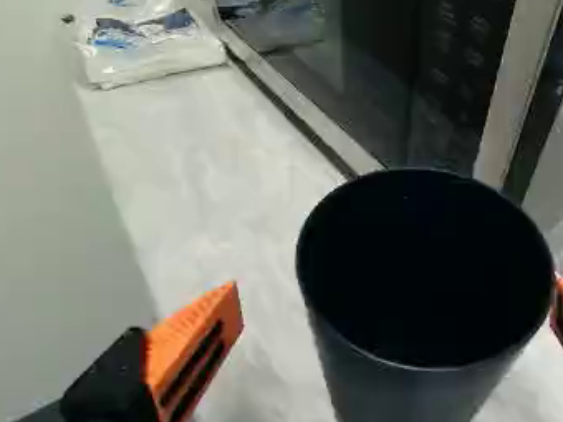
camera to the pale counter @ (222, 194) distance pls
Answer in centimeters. 42.4
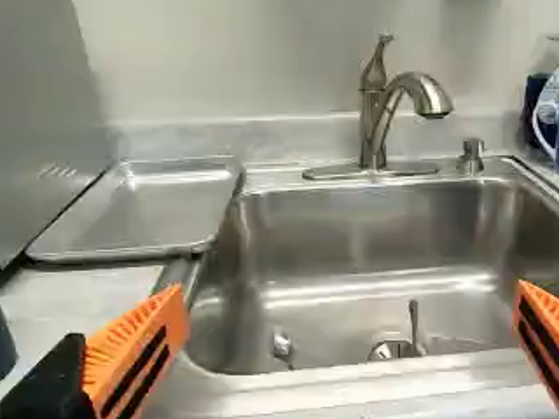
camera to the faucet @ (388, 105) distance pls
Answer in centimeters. 65.3
